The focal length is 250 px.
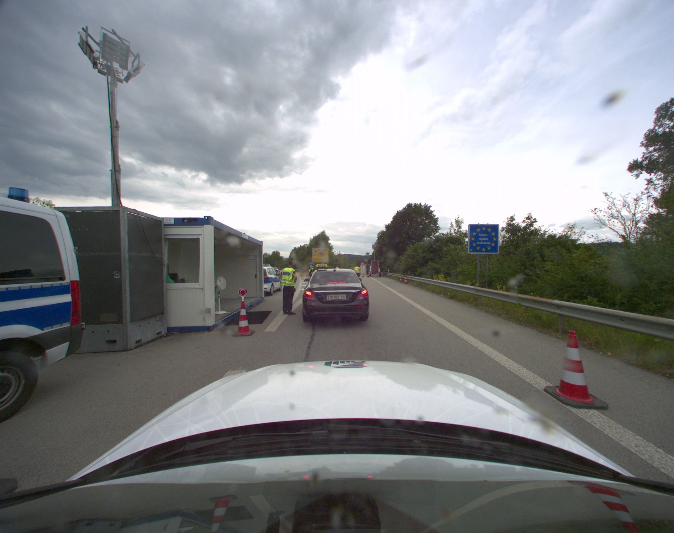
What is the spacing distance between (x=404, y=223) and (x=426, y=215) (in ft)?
14.6

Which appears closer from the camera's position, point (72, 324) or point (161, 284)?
point (72, 324)

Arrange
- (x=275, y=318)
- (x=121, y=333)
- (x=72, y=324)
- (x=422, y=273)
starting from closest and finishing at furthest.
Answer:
1. (x=72, y=324)
2. (x=121, y=333)
3. (x=275, y=318)
4. (x=422, y=273)

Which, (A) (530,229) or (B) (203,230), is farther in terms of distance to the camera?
(A) (530,229)

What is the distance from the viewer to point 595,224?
978 cm

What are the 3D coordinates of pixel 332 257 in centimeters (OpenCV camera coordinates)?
(-241, -185, 6435)

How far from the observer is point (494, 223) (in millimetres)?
13152

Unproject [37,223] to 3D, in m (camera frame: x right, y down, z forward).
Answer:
(-4.02, -0.53, 3.33)

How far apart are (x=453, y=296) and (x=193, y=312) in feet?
35.3

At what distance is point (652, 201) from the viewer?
7343 millimetres

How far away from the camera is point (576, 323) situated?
554 cm

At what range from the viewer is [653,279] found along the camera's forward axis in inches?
239

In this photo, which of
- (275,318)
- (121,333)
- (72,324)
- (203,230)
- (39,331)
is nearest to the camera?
(39,331)

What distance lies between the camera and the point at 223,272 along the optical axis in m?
12.0

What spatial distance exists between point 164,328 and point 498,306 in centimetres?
1013

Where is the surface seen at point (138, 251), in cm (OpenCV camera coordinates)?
(-413, -28, 514)

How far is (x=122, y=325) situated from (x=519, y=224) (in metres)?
16.0

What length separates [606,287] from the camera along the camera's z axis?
8.18 m

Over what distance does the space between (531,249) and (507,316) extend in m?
6.37

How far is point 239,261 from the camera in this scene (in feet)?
39.6

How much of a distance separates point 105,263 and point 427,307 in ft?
29.6

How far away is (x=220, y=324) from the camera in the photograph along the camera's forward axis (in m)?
6.64

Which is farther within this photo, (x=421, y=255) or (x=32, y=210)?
(x=421, y=255)
